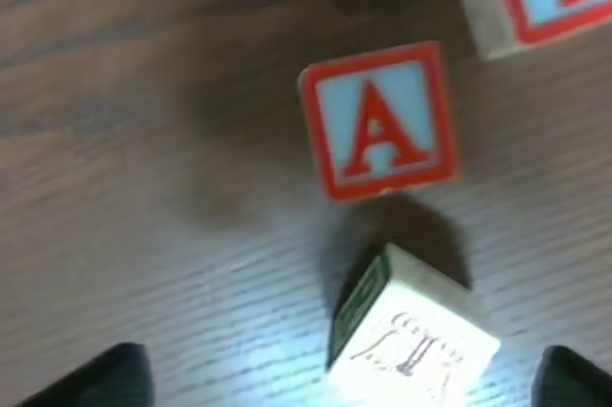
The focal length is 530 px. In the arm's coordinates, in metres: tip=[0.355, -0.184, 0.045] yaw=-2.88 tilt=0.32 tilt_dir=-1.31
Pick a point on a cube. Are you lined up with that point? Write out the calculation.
Cube: at (416, 346)
Where the gripper would land: (334, 277)
Error right in the image: about 0.019 m
Error up in the image: about -0.007 m
Image right, in the arm's axes = (cos(yaw), sin(yaw)) = (cos(-2.88), sin(-2.88)) = (-0.966, -0.259)
Image up, in the arm's axes = (-sin(yaw), cos(yaw)) = (0.259, -0.966)
Move = error right * image right + error up * image up = 0.019 * (-0.966, -0.259) + (-0.007) * (0.259, -0.966) = (-0.020, 0.002) m
Target = tip + move = (0.355, -0.184) + (-0.020, 0.002) = (0.335, -0.182) m
Distance to move = sqrt((-0.020)^2 + 0.002^2) = 0.02010 m
Lined up (within 0.02 m)? 0.02010 >= 0.02, so no
